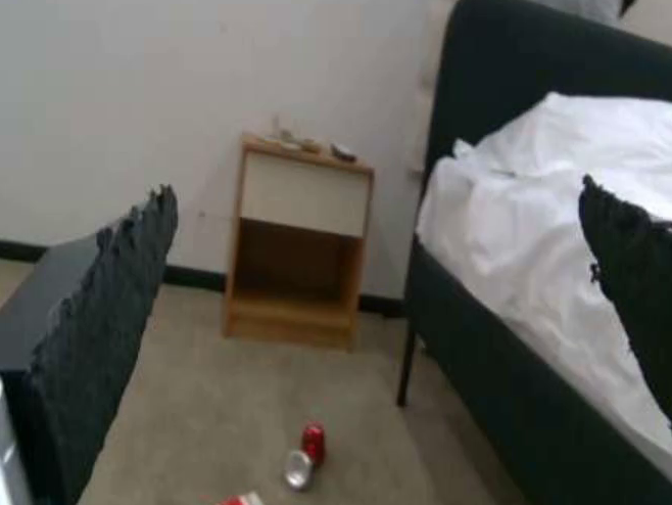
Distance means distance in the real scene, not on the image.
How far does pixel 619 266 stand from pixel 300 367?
52.23 inches

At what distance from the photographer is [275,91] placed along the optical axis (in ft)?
5.389

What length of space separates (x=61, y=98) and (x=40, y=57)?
0.347ft

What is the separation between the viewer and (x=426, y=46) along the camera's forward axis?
5.635 ft

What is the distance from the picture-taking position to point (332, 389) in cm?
133.5

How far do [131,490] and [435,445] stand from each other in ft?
2.241

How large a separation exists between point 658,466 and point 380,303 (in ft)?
4.364

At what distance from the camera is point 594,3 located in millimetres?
1409

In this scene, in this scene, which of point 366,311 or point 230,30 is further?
point 366,311

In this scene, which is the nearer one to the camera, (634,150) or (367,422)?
(634,150)

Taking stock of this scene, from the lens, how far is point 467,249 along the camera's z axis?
0.926 metres

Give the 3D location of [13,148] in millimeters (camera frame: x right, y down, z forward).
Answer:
(-991, -241, 1511)

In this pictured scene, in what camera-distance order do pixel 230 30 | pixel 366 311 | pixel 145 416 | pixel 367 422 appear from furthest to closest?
pixel 366 311 → pixel 230 30 → pixel 367 422 → pixel 145 416

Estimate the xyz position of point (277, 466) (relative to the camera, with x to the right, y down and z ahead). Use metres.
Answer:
(-0.119, 0.327, 1.034)

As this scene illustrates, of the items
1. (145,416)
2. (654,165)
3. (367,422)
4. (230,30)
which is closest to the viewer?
(654,165)

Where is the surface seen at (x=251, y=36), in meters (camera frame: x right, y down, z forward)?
(-0.276, -0.534, 1.593)

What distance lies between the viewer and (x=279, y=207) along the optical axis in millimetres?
1405

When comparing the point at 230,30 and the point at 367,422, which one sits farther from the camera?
the point at 230,30

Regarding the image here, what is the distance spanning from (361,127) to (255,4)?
469mm

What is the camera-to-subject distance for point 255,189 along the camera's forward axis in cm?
138.5

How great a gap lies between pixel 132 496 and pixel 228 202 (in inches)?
36.06

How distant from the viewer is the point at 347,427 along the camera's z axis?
1.207 metres

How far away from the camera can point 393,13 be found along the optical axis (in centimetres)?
166.6
